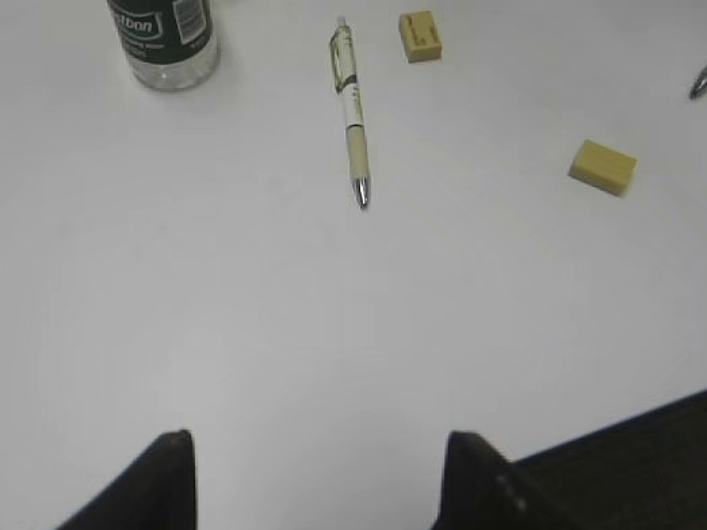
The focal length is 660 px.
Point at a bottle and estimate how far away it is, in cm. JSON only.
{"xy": [168, 34], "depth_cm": 38.7}
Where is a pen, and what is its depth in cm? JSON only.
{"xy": [343, 41], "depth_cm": 43.4}
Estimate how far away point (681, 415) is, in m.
1.014
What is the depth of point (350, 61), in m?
0.428
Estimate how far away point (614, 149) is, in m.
0.402
